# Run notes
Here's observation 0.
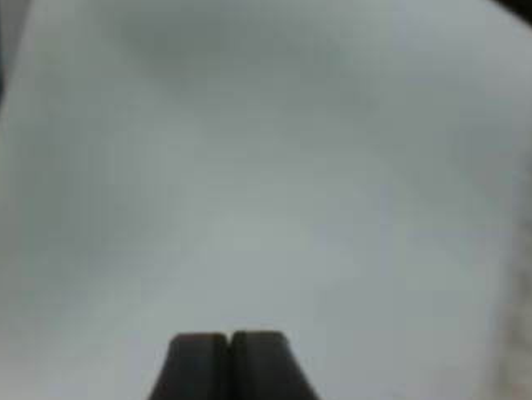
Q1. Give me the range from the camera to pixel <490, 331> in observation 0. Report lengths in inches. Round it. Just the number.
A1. 16

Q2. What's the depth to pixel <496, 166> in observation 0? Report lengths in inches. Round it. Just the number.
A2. 19

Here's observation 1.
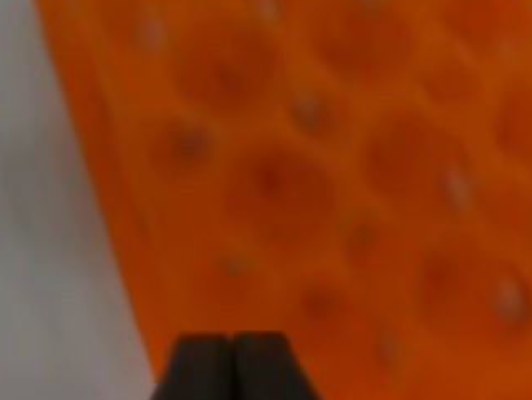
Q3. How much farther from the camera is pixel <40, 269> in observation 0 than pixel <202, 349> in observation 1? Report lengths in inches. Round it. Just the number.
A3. 11

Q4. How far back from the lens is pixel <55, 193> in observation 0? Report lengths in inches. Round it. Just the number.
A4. 17

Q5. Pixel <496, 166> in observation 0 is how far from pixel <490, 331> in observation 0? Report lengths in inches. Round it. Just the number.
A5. 4

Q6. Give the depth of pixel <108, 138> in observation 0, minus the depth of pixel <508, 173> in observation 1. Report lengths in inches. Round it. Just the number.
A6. 8

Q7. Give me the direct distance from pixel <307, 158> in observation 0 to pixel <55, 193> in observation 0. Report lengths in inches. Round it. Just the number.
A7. 5

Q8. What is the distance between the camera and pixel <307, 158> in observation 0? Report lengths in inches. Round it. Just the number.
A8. 18

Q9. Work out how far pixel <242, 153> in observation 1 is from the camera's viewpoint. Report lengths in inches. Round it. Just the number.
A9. 9

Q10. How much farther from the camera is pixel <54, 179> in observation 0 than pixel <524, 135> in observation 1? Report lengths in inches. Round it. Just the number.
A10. 7

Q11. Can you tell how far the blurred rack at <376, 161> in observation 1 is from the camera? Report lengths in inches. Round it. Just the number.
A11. 10

